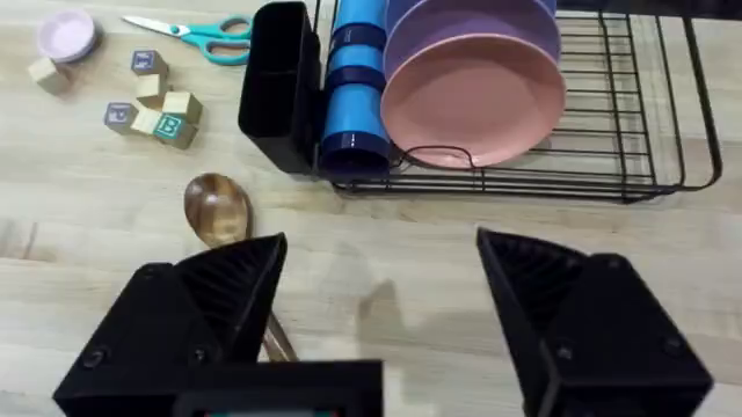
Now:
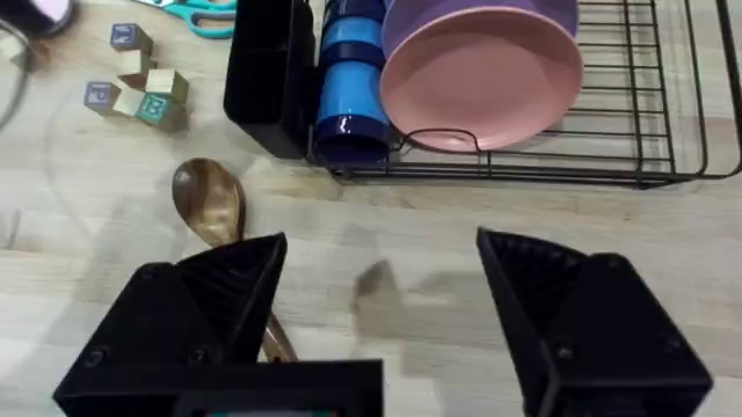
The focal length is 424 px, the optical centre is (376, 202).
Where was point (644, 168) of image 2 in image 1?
[627, 183]
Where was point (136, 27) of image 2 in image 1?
[155, 53]
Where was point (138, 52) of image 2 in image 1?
[157, 76]
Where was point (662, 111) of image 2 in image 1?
[643, 132]
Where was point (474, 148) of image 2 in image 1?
[469, 165]
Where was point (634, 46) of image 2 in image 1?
[615, 74]
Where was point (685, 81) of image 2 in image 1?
[663, 106]
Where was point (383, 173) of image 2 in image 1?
[383, 187]
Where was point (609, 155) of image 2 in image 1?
[595, 172]
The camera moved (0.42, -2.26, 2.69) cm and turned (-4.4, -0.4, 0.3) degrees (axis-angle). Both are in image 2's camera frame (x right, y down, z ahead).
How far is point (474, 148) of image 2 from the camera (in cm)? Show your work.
Same point in image 1: (469, 165)
Lens distortion: small
Corrected for the turn = (469, 165) rotated by (4.4, 0.4, -0.3) degrees = (473, 131)
Parallax in y = 131 - 148 = -17 px
Pixels from centre = 131 - 202 = -71 px
Depth = (focal length * move down - pixels from centre * move ahead) / parallax = (424 * (-2.26) - (-71) * 2.69) / (-17) = (-958.24 - (-190.99)) / (-17) = -767.25 / (-17) = 45.1 cm
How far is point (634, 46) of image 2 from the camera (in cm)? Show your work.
Same point in image 1: (615, 74)
Lens distortion: small
Corrected for the turn = (615, 74) rotated by (4.4, 0.4, -0.3) degrees = (625, 36)
Parallax in y = 36 - 46 = -10 px
Pixels from centre = 36 - 202 = -166 px
Depth = (focal length * move down - pixels from centre * move ahead) / parallax = (424 * (-2.26) - (-166) * 2.69) / (-10) = (-958.24 - (-446.54)) / (-10) = -511.7 / (-10) = 51.2 cm
